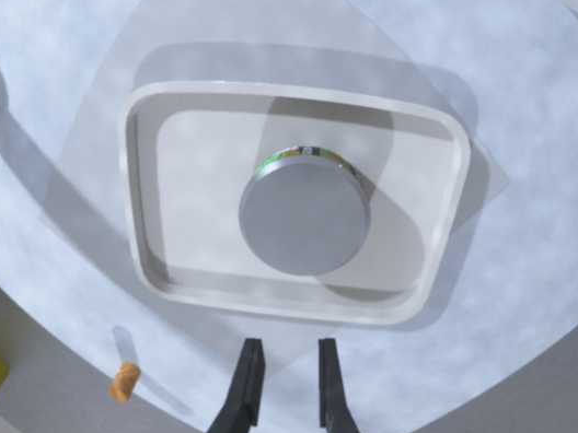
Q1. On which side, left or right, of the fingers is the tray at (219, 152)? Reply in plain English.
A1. Relative to the gripper, the tray at (219, 152) is on the left.

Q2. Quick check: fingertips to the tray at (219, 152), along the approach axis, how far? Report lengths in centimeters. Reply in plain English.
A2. Ignoring sideways offset, the tray at (219, 152) is ahead of the fingertips along the tool axis by 14.3 centimeters.

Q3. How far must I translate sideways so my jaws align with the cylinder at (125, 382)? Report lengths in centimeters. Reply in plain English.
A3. The left/right gap between the gripper fingers and the cylinder at (125, 382) measures 21.2 centimeters to the left.

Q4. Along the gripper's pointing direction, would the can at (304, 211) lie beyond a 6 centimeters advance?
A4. Yep.

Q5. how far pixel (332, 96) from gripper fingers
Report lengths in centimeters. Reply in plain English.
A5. The separation between the fingertips and pixel (332, 96) measures 15.1 centimeters.

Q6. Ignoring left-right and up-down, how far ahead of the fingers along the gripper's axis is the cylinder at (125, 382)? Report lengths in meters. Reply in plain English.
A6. Moving straight along its axis, the tool tip reaches the level of the cylinder at (125, 382) after 0.128 meters.

